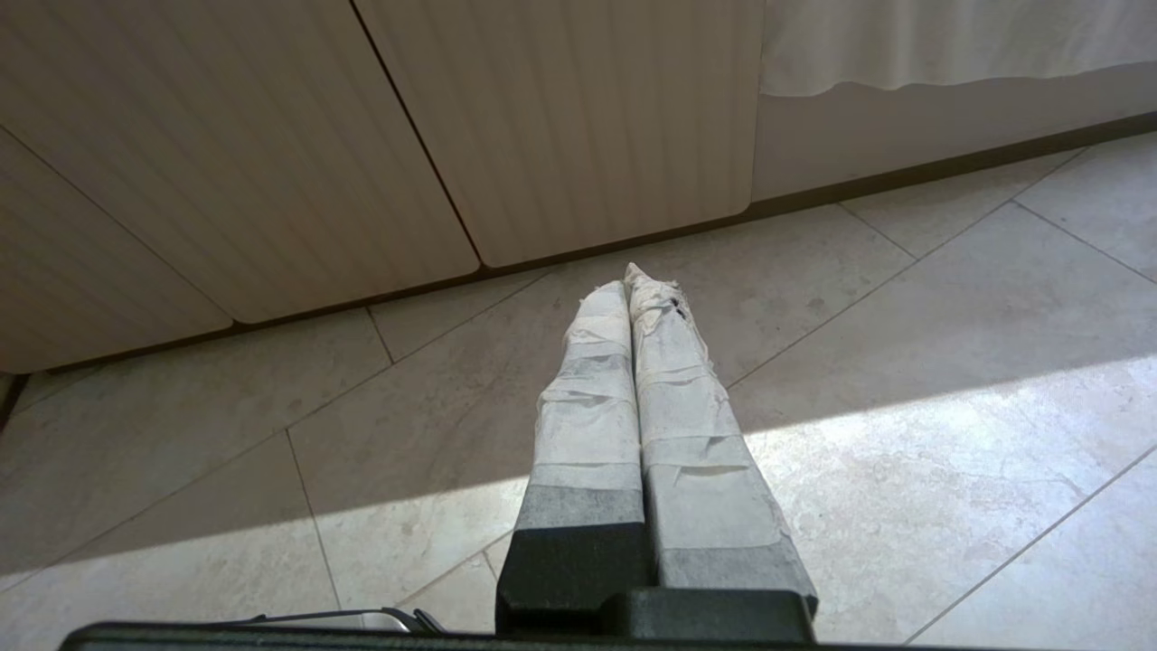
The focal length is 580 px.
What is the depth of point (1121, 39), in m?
0.712
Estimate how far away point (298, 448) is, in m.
0.858
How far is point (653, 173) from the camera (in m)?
0.798
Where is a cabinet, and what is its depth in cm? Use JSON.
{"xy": [587, 108], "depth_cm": 70.1}
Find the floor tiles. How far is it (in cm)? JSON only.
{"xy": [904, 470], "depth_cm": 68.1}
